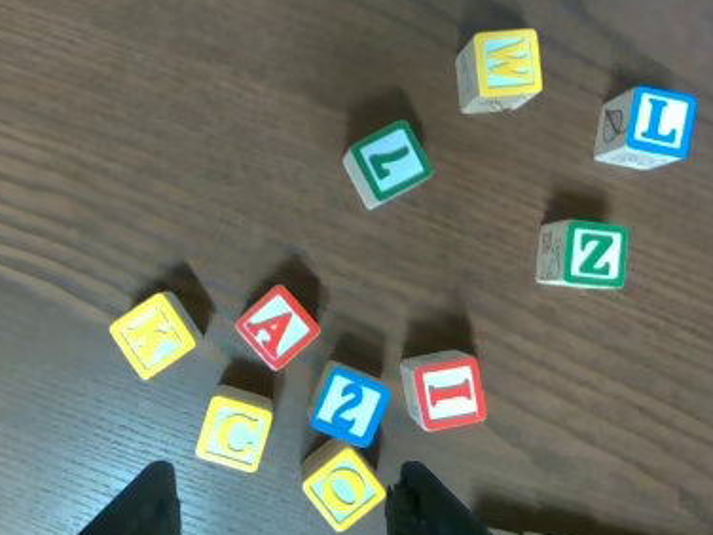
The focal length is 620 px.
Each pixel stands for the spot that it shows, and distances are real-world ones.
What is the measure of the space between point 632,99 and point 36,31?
29.5 centimetres

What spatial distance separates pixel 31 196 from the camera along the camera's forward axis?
295 millimetres

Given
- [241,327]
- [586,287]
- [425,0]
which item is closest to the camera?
[241,327]

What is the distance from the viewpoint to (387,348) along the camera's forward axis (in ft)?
1.047

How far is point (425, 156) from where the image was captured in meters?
0.293

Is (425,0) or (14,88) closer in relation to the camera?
(14,88)

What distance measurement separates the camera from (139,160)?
0.303m

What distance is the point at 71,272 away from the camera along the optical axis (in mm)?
297

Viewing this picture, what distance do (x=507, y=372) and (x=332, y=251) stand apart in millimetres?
109

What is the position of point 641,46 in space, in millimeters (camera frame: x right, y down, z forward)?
(147, -115, 343)

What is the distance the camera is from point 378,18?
0.323m

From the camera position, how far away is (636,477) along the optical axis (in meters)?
0.336

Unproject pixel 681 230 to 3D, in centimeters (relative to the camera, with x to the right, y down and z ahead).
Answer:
(16.7, -1.9, 34.3)

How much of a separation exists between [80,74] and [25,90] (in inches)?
1.15

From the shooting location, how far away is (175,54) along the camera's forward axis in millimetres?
308

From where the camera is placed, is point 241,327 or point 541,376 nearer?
point 241,327

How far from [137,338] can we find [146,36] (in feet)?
0.507

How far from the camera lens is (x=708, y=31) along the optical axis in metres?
0.348

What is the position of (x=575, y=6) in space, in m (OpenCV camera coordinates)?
(0.112, -0.135, 0.338)

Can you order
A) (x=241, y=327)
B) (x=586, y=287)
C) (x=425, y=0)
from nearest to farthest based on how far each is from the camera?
1. (x=241, y=327)
2. (x=586, y=287)
3. (x=425, y=0)

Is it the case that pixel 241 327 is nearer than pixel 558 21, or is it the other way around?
pixel 241 327

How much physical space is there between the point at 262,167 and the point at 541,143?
145 mm

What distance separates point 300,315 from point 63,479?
14.9cm
